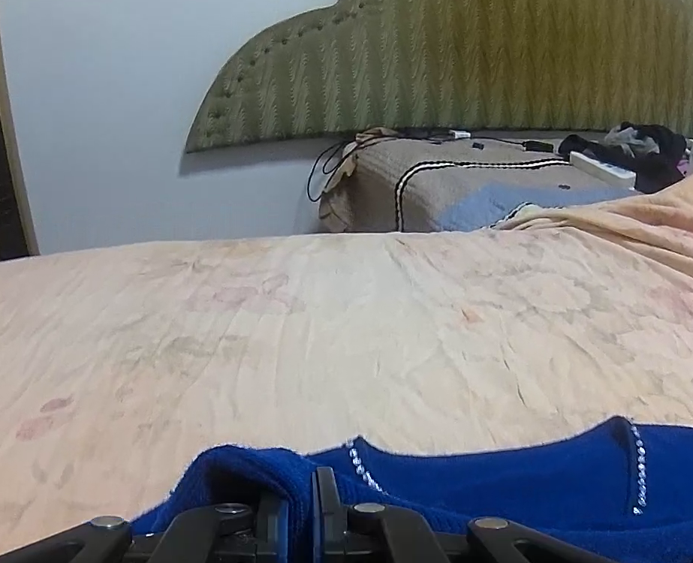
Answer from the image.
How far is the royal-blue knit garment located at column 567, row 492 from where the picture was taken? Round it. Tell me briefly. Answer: I'd estimate 0.29 meters.
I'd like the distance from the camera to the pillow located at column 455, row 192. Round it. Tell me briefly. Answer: 0.97 meters or so.
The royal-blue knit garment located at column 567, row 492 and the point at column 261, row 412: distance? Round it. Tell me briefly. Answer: Close to 0.21 meters.
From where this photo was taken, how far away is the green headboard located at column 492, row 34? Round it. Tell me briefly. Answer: Its depth is about 1.36 meters.
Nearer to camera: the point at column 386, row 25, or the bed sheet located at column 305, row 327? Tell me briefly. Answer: That would be the bed sheet located at column 305, row 327.
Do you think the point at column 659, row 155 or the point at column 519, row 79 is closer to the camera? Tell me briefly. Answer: Pretty sure it's the point at column 659, row 155.
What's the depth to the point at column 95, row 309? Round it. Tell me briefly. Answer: Somewhere near 0.51 meters.
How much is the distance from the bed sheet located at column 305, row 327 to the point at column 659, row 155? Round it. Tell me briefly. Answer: That's roughly 0.96 meters.
